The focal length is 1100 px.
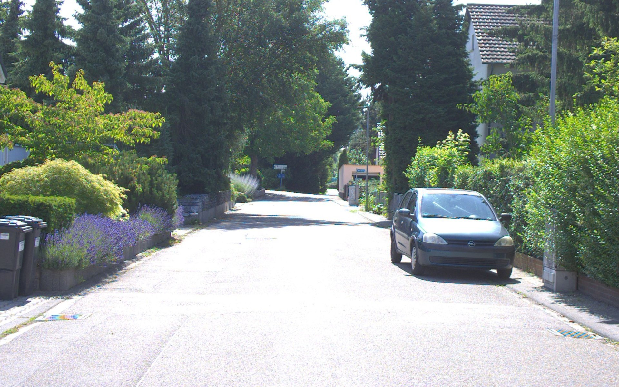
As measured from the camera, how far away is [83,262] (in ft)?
46.7

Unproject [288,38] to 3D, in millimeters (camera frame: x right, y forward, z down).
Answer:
(-780, 45662, -6207)

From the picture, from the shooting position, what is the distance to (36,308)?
12520 millimetres

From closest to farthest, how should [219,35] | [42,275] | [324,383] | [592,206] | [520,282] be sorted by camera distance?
1. [324,383]
2. [42,275]
3. [592,206]
4. [520,282]
5. [219,35]

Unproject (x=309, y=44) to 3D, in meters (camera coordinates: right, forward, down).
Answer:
(0.06, 45.28, -5.89)

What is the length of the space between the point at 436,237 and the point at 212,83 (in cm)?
2332

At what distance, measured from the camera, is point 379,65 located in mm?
44024

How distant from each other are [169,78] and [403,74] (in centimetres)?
985

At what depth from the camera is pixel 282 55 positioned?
44.4 m

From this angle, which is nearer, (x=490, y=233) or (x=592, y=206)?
(x=592, y=206)

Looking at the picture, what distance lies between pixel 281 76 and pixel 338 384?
37.5 meters

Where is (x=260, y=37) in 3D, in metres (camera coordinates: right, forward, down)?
(-1.78, 42.31, -5.77)

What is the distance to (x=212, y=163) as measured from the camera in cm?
3970

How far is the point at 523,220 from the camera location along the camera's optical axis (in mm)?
20512

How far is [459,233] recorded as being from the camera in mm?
17355

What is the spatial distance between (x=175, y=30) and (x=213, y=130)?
5373mm

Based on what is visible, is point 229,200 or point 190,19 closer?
point 190,19

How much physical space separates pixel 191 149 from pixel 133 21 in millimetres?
4898

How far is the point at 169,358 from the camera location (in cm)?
923

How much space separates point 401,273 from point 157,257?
488 cm

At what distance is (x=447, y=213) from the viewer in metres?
20.3

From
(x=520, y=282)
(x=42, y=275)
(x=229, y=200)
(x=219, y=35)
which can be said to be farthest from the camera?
(x=229, y=200)

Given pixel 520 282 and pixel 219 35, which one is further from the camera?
pixel 219 35
